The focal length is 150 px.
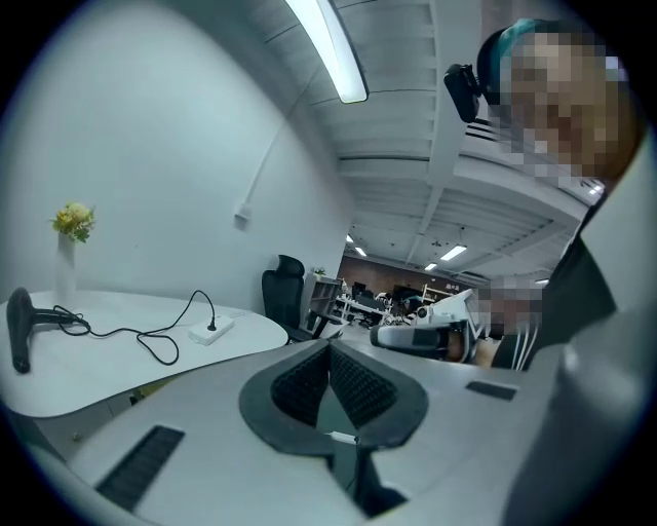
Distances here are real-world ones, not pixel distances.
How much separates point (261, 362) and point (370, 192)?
2835 mm

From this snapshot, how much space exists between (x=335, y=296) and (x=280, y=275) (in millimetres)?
1372

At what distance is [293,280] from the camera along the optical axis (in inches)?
54.17

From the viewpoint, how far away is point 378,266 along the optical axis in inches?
189.93

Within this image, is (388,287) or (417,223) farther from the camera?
(388,287)

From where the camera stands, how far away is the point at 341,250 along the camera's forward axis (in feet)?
8.50

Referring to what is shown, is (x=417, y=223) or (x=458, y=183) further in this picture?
(x=417, y=223)

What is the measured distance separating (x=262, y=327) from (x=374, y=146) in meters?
2.02

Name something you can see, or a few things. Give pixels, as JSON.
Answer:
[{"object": "slim pale vase", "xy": [68, 269]}]

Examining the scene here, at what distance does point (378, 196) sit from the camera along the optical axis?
2.55 metres

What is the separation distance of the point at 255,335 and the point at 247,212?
0.75 meters

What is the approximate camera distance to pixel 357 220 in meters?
3.58

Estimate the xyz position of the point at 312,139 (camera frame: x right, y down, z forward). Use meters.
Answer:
(-0.169, -1.256, 1.331)

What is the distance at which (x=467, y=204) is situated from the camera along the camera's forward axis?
1.78m

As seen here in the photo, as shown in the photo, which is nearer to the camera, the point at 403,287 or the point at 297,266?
the point at 297,266

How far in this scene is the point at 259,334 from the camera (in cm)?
65.0

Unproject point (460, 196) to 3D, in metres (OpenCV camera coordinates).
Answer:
(1.868, -0.936, 1.719)

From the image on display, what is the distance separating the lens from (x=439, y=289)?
14.109ft
